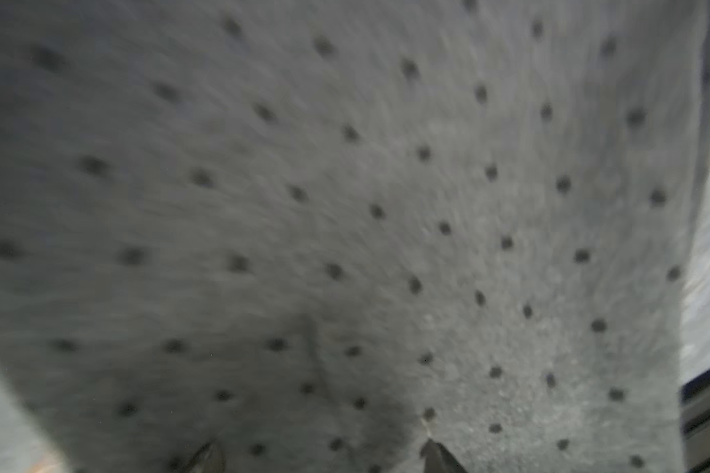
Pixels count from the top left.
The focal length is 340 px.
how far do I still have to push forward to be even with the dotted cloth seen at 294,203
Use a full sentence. In the pointing direction, the distance still to close between the jaws and the dotted cloth seen at 294,203 is 3.2 cm.
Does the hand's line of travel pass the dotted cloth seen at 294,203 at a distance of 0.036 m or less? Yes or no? No.
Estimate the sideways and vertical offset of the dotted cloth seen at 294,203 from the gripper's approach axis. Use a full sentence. To center the dotted cloth seen at 294,203 on the tool axis, the gripper moves 0.7 cm to the left and 5.8 cm up.
